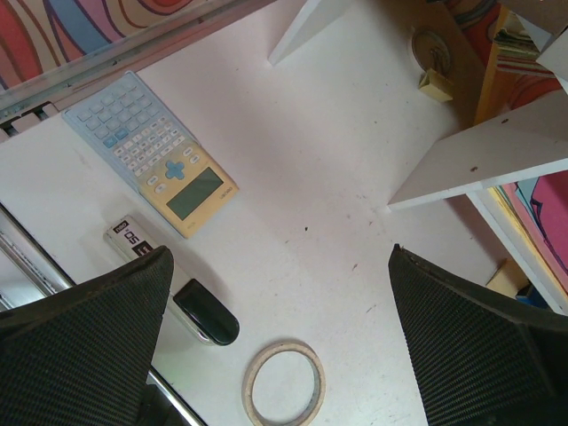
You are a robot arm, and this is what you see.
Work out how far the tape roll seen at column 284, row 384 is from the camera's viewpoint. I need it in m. 0.372
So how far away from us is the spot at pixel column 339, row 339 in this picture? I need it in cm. 41.0
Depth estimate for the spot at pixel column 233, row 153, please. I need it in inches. 15.4
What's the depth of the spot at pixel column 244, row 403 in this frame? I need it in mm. 349
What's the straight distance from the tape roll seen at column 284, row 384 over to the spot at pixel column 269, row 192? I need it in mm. 211
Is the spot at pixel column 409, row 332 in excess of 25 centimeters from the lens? No
